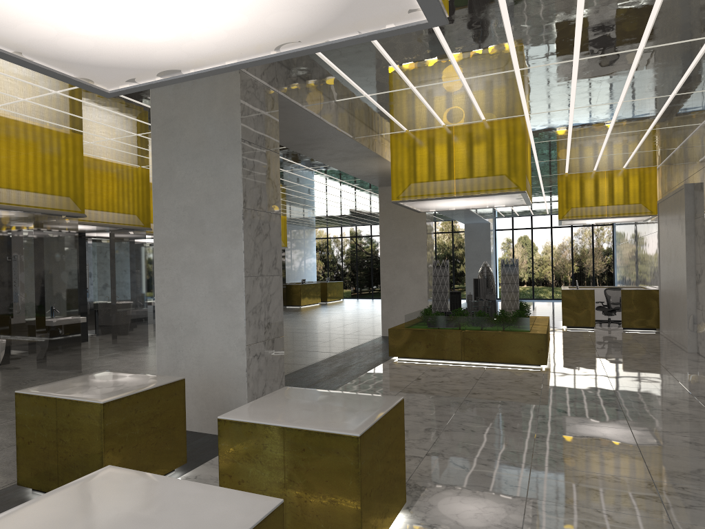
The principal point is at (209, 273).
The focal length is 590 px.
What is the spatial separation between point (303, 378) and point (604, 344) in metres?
11.0

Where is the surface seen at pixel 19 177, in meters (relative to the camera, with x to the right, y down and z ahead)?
(-4.15, -2.10, 12.86)

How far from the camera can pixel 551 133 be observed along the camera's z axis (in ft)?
50.6

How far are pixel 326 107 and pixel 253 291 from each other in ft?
16.2

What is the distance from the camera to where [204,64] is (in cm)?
482

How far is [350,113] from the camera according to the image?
42.9 ft

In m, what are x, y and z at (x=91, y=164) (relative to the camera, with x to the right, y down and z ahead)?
(-3.45, -3.19, 17.15)

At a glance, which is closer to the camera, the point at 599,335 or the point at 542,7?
the point at 542,7

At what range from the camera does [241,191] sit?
854 cm

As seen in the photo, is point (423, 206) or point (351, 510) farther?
point (423, 206)

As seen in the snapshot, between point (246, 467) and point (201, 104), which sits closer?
point (246, 467)

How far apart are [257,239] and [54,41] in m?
5.12

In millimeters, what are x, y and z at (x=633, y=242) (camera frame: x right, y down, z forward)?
(20667, -1526, 28631)

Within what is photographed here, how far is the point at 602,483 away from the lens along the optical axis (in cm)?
656

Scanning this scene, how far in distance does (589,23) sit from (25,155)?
10626mm

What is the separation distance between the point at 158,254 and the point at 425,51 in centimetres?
537

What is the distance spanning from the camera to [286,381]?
42.2 feet

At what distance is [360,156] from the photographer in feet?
49.9

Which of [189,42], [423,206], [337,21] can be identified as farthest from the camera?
[423,206]

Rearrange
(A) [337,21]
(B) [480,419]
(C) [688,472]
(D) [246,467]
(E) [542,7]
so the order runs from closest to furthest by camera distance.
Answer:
(A) [337,21]
(D) [246,467]
(C) [688,472]
(E) [542,7]
(B) [480,419]

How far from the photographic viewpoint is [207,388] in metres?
8.89

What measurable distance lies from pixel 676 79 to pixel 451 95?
13.2ft

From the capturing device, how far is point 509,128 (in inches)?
542
